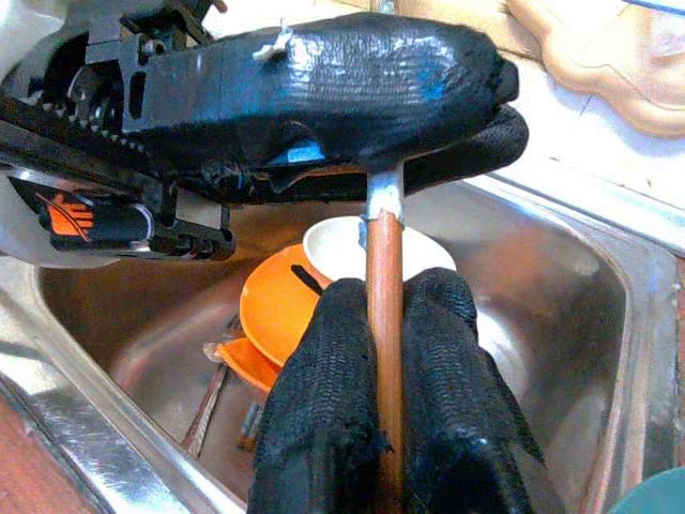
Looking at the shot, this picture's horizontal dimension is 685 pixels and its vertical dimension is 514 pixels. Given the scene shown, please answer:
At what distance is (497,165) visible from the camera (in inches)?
4.27

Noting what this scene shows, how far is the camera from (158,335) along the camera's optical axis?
39.9 centimetres

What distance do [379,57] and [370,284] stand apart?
41 mm

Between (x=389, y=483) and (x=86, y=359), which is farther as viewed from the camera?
(x=86, y=359)

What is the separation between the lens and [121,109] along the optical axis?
0.092m

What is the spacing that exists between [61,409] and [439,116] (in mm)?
192

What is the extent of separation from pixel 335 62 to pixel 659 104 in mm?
438

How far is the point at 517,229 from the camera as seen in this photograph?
0.428 meters

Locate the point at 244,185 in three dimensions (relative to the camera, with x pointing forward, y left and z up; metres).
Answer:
(0.103, 0.023, 0.016)

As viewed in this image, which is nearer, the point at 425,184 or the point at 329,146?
the point at 329,146

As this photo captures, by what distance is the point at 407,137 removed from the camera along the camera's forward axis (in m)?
0.077

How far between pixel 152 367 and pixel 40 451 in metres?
0.225

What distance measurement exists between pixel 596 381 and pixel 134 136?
0.305m

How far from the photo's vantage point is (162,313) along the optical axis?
402 millimetres

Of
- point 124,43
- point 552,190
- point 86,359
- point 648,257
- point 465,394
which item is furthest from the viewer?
point 552,190

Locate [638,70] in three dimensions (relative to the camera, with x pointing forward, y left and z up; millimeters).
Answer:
(387, -269, 166)

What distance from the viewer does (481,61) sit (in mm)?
75

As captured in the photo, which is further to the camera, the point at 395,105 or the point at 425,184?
the point at 425,184

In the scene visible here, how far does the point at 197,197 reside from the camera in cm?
10.9

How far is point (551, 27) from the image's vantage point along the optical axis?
0.419 metres

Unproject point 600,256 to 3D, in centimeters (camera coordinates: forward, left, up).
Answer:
(37.0, -22.5, -0.2)

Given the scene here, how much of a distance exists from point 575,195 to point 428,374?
0.440m

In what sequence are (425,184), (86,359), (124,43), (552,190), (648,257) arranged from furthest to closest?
(552,190) → (648,257) → (86,359) → (425,184) → (124,43)
